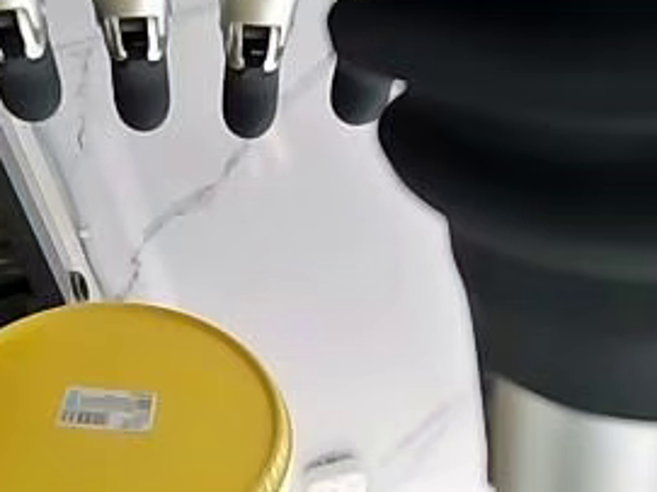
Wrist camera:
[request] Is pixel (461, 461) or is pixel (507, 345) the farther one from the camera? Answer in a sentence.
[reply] Pixel (461, 461) is the more distant one.
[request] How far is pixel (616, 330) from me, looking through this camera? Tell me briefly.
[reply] Approximately 6.7 centimetres.
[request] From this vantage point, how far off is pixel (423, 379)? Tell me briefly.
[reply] About 90.3 centimetres.
